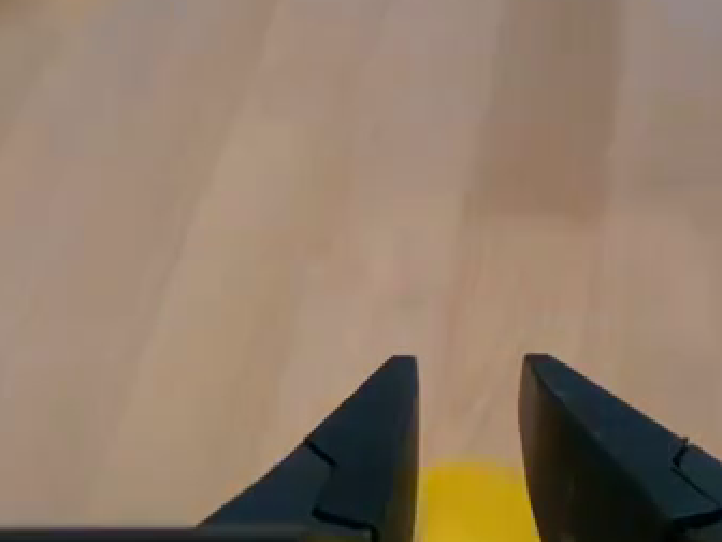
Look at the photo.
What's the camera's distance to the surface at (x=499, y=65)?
Looks like 27.2 centimetres.
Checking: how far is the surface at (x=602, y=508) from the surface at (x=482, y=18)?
My estimate is 25.1 centimetres.
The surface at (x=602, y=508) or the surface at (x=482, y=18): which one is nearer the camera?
I'd say the surface at (x=602, y=508).
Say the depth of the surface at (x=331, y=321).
Roughly 22.7 centimetres.
